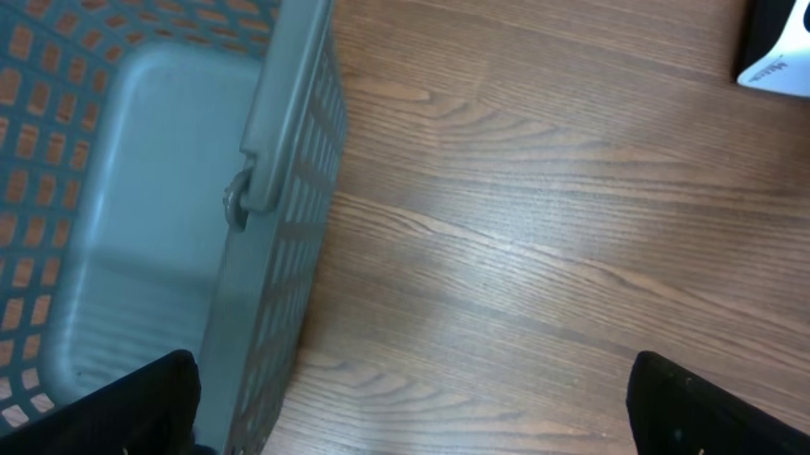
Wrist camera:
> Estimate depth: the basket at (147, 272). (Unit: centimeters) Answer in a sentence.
The basket at (147, 272) sits 41.3 cm from the camera.
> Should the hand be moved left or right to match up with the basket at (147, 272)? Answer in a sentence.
Relative to the gripper, the basket at (147, 272) is on the left.
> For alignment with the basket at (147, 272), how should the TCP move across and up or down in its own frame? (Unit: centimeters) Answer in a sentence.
The in-plane displacement from the gripper axis to the basket at (147, 272) amounts to 26.3 cm to the left and 14.9 cm down.
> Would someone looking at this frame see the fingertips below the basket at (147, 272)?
Yes.
